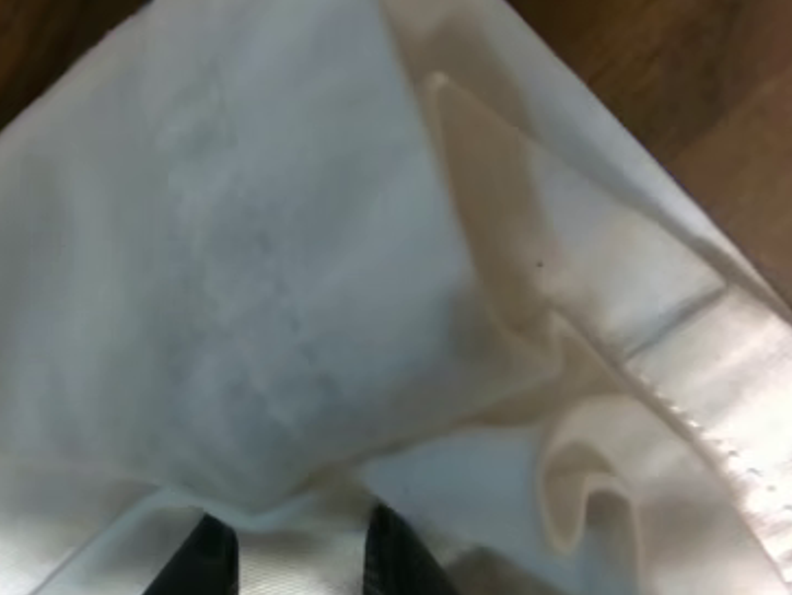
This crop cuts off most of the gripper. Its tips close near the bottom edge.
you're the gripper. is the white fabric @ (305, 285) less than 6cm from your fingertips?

yep

